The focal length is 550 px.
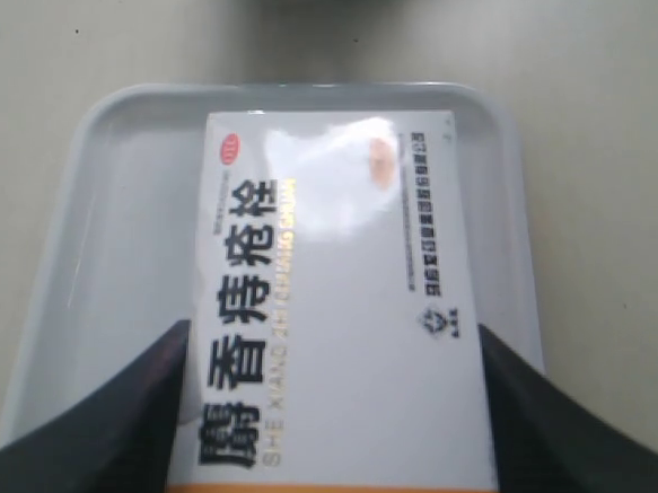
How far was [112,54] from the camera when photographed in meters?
0.273

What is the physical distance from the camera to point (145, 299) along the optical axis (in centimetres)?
22.7

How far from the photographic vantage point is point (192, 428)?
9.6cm

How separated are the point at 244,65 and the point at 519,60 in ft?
0.424

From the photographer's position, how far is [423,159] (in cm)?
11.0

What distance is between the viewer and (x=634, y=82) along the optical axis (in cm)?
24.4

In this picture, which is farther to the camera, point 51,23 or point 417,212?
point 51,23

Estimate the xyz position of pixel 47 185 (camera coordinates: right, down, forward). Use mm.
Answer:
(-126, -27, 250)

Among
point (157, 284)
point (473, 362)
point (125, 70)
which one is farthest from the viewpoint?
point (125, 70)

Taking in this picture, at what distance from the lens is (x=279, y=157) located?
0.368 ft

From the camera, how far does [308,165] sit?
0.111 m

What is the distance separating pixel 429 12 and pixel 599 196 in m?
0.118

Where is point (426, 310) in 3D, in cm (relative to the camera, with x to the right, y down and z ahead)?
(1.7, 1.1, 10.1)

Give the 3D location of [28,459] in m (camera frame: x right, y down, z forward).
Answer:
(-0.036, 0.026, 0.069)

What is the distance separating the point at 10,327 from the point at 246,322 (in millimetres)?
173

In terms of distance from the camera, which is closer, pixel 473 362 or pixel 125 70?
pixel 473 362

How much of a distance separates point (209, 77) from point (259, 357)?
0.199m

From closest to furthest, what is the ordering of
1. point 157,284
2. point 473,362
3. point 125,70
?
point 473,362, point 157,284, point 125,70

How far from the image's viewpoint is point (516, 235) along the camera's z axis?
0.219 metres

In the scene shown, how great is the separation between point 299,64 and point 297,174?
6.61 inches

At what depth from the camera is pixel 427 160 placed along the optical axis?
110 millimetres

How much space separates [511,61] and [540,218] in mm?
78

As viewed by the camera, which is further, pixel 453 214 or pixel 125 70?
pixel 125 70
